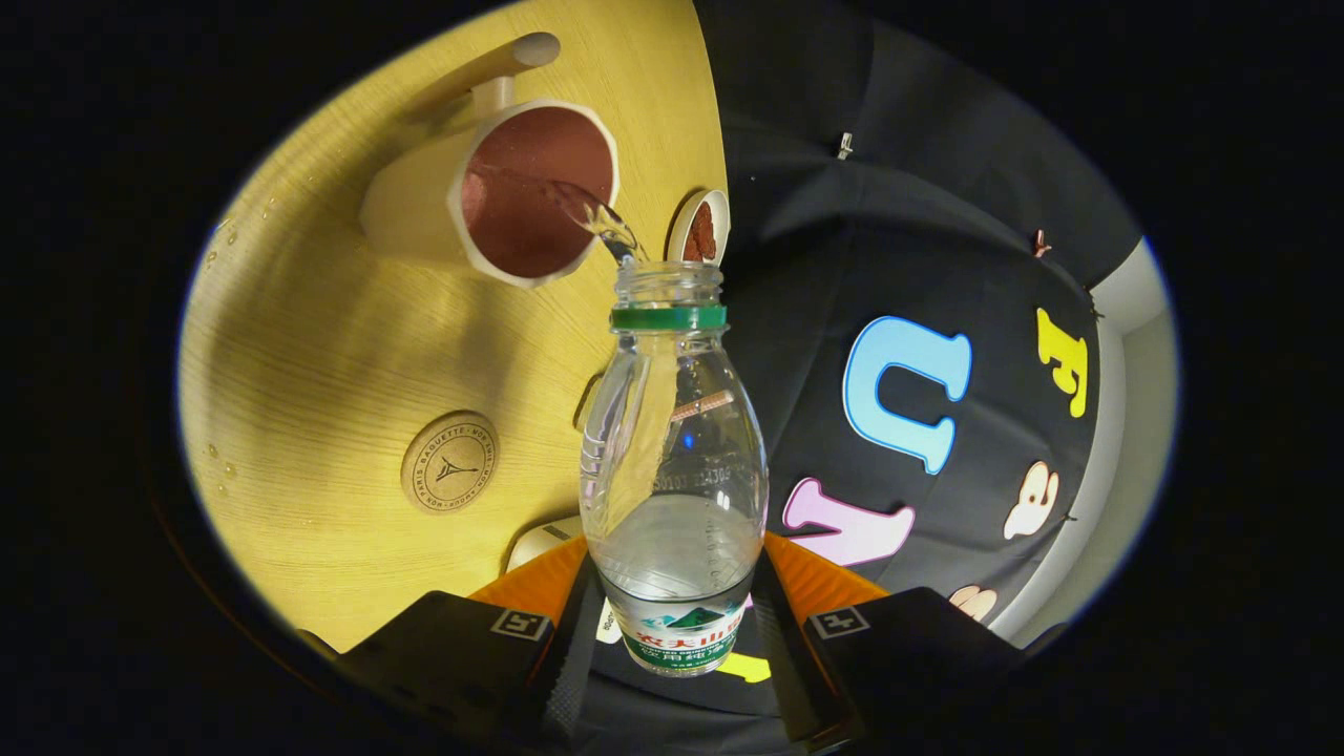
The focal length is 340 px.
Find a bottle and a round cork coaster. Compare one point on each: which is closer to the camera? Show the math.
Bottle: at (674, 481), depth ≈ 9.1 cm
Round cork coaster: at (449, 460), depth ≈ 20.2 cm
Depths: 9.1 < 20.2
Closer to the camera: bottle
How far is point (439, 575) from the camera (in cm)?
19.7
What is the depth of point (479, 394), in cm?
21.9
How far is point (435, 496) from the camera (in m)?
0.191
